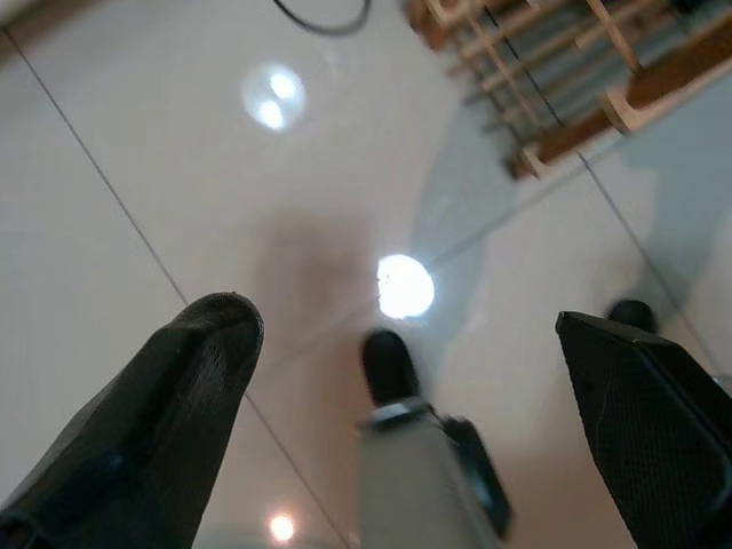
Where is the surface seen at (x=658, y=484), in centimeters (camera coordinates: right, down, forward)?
(4.3, 3.1, 7.0)

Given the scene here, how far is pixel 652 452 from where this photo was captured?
7.1cm

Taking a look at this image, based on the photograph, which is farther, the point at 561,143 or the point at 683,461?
the point at 561,143

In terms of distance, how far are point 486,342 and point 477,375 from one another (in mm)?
49

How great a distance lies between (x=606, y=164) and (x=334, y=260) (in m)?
0.39

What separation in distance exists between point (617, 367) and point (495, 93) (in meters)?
0.61

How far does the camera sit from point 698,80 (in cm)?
31.3

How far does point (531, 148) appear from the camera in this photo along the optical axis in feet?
1.88

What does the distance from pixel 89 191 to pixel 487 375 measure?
61.1 cm

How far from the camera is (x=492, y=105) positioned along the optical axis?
61.6cm

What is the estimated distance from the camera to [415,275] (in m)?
0.65

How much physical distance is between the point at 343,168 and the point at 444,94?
167 mm

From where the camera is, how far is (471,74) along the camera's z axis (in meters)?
0.61

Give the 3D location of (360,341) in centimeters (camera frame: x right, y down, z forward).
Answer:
(-1.6, 8.6, 65.2)

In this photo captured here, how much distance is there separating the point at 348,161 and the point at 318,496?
0.47 m

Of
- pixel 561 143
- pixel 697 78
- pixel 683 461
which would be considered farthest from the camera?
pixel 561 143

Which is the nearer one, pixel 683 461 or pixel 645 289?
pixel 683 461

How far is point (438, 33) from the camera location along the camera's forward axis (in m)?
0.59

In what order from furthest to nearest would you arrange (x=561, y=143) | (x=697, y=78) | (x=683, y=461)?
(x=561, y=143) > (x=697, y=78) > (x=683, y=461)

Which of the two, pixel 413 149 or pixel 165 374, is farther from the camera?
pixel 413 149

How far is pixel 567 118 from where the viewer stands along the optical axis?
2.058 feet

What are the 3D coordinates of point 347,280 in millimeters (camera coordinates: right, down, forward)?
(-34, 1, 644)

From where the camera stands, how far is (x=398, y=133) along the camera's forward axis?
0.62 metres
